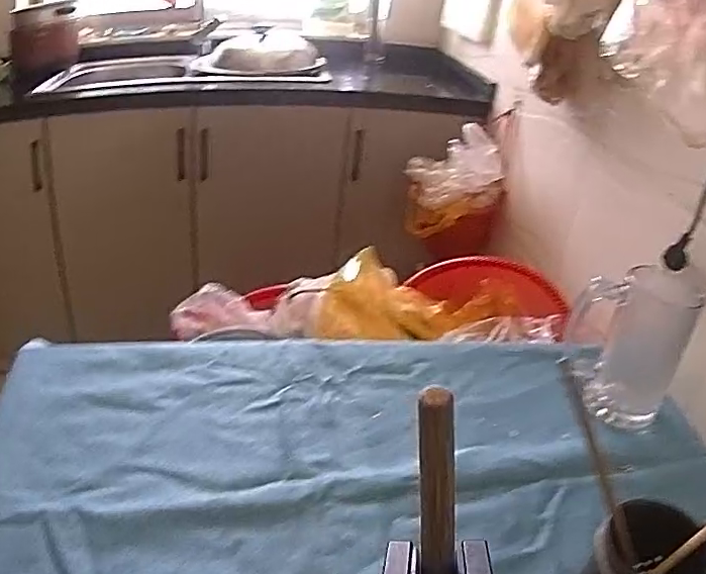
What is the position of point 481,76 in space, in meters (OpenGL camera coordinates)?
(0.314, 0.557, -1.533)

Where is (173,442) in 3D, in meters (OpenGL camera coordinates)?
(-0.156, -0.126, -0.504)

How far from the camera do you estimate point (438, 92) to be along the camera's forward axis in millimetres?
1499

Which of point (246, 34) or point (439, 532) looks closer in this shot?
point (439, 532)

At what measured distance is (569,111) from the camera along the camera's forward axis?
1092mm

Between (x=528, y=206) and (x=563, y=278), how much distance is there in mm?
220

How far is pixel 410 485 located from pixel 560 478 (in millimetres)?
136

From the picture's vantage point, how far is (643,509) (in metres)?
0.354

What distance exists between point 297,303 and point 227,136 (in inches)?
24.67

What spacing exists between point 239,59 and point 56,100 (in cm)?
46.9

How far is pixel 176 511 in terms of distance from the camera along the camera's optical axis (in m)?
0.438

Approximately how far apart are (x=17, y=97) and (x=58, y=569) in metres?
1.352

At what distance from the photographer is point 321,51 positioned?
1.849 metres

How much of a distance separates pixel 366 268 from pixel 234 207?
26.64 inches

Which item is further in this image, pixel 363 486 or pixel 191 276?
pixel 191 276

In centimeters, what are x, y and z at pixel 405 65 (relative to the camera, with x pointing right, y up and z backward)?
(13.9, 66.8, -177.7)

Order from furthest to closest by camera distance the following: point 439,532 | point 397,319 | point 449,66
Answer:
point 449,66
point 397,319
point 439,532

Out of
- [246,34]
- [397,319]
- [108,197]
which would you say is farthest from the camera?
[246,34]

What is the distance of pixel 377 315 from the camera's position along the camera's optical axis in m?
0.948

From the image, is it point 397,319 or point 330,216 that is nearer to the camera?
point 397,319

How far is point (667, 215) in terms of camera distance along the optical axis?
2.636 feet

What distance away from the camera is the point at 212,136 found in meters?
1.427

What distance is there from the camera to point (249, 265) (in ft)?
5.287
